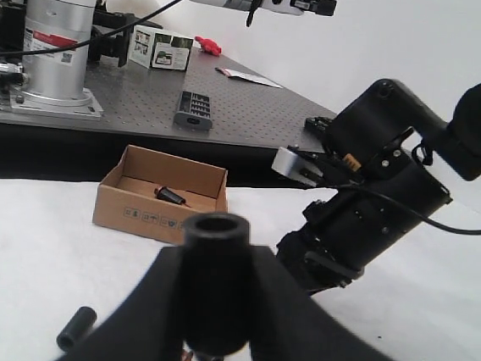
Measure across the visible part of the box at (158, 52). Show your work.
Physical size ≈ 10.2 cm
Opposite edges: (155, 68), (164, 30)
Apparent size = √((164 − 155)² + (68 − 30)²) = 39 px
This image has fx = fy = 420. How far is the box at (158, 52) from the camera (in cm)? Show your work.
Distance = focal length × physical size ÷ apparent size = 420 × 10.2 ÷ 39 = 109.8 cm
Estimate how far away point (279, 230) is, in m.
0.588
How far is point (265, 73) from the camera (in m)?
1.552
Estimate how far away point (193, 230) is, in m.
0.104
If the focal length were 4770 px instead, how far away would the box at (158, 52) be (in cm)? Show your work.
Distance = focal length × physical size ÷ apparent size = 4770 × 10.2 ÷ 39 = 1247.5 cm
